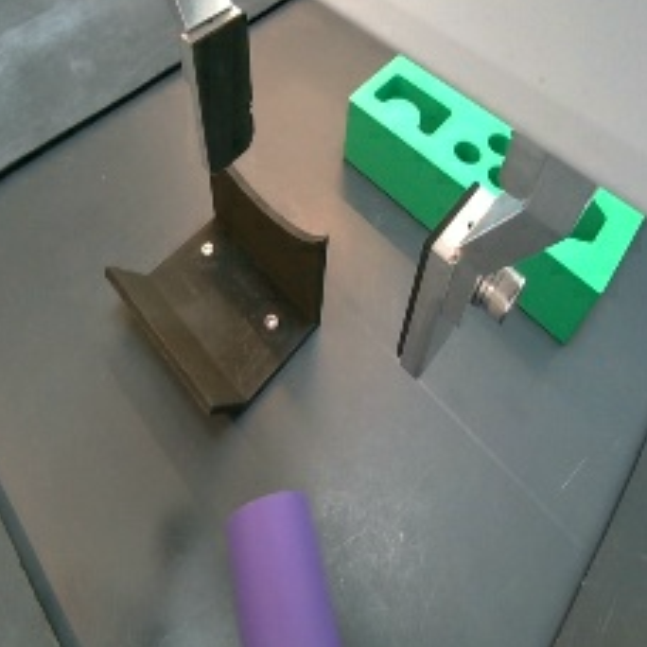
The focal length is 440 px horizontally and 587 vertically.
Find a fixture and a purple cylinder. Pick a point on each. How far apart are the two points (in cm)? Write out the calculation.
Fixture: pixel (225, 305), depth ≈ 34.1 cm
Purple cylinder: pixel (285, 588), depth ≈ 22.2 cm
Offset across the image ≈ 12.0 cm
Depth offset = 34.1 − 22.2 = 11.9 cm
Distance = √(offset across the image² + depth offset²) = √(12.0² + 11.9²) = 16.9 cm
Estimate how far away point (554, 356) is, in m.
0.33
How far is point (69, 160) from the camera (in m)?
0.42
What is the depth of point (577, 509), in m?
0.28
